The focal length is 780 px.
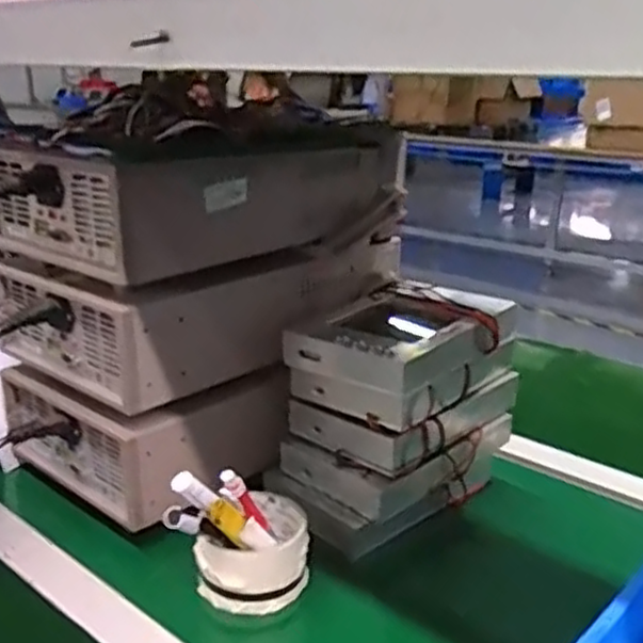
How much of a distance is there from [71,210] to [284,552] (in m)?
0.314

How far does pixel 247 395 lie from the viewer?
688 millimetres

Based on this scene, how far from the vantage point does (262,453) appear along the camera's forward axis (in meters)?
0.720

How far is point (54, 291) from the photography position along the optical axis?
64.8 centimetres

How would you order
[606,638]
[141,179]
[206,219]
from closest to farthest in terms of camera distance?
1. [606,638]
2. [141,179]
3. [206,219]

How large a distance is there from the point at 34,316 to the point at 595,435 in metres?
0.685

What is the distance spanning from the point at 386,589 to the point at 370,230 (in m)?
0.337

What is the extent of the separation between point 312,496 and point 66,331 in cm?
25.5

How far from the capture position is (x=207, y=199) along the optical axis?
2.040 ft

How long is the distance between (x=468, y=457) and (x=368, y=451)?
107 millimetres

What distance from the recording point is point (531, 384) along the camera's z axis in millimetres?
1059

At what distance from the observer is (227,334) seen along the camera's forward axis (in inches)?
25.77

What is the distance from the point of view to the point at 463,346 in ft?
2.181

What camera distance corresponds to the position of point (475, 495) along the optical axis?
0.737 metres

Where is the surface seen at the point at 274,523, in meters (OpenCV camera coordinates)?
(-0.039, 0.166, 0.634)

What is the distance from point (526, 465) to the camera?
0.781 metres

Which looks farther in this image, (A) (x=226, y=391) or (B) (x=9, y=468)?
(B) (x=9, y=468)

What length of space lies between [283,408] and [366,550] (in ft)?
0.492

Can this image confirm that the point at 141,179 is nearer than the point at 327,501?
Yes

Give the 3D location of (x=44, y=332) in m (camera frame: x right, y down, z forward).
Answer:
(-0.240, 0.009, 0.667)

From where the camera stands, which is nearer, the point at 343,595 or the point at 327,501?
the point at 343,595

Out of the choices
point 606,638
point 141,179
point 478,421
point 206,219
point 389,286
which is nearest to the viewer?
point 606,638

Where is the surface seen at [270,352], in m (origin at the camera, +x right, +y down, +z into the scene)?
(-0.045, 0.028, 0.688)
